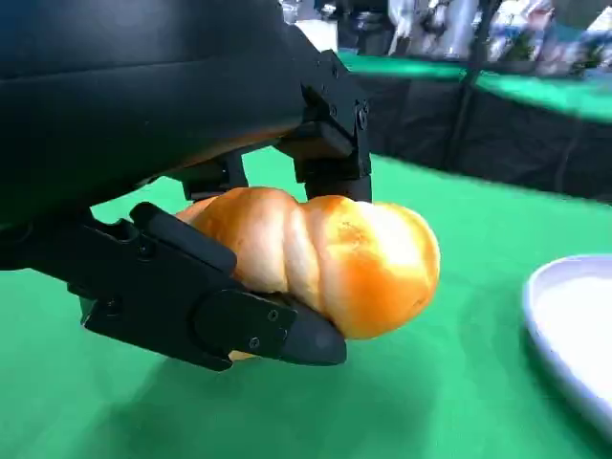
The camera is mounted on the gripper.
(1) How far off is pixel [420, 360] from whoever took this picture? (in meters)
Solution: approximately 0.197m
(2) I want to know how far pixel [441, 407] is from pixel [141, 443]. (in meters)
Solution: approximately 0.129m
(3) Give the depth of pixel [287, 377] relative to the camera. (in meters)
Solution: approximately 0.182m
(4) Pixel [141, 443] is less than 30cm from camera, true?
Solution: yes
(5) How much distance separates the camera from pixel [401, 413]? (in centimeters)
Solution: approximately 16.7cm
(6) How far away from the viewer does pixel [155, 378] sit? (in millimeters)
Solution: approximately 176mm
